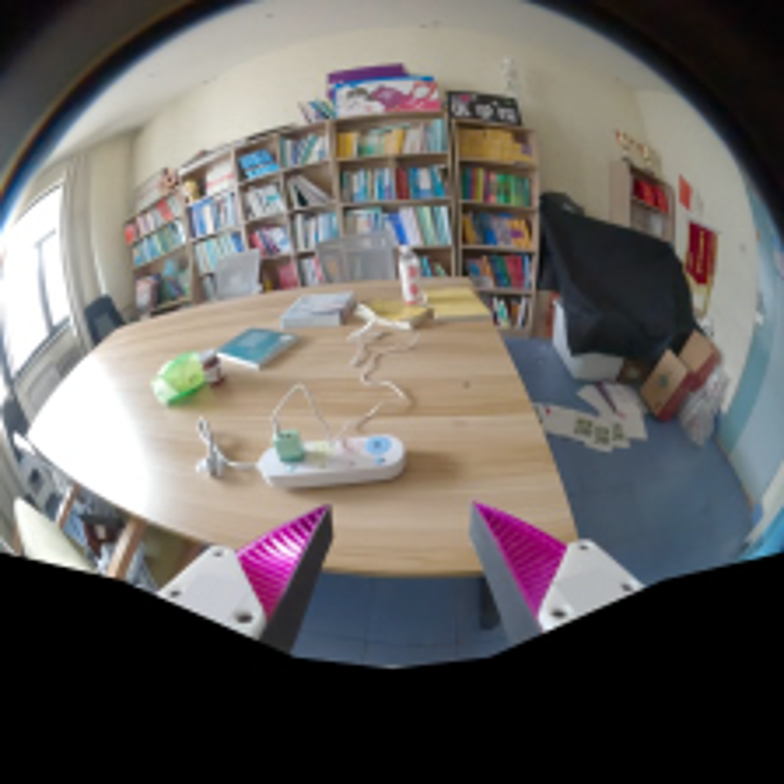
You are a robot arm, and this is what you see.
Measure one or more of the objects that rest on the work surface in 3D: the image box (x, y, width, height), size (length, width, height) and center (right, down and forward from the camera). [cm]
- white power strip: [259, 434, 147, 52]; [22.5, 6.8, 4.0]; [-9.3, 11.6, 46.4] cm

